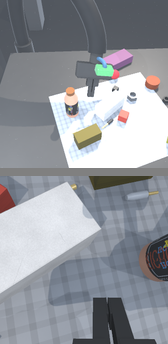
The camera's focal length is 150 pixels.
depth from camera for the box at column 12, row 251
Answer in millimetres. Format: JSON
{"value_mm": 108}
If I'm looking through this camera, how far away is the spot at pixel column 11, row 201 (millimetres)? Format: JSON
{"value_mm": 155}
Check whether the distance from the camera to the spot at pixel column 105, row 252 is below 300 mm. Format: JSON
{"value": true}
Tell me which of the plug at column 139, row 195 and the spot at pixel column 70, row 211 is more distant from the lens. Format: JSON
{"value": "plug at column 139, row 195"}
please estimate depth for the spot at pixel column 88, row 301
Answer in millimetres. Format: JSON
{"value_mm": 162}
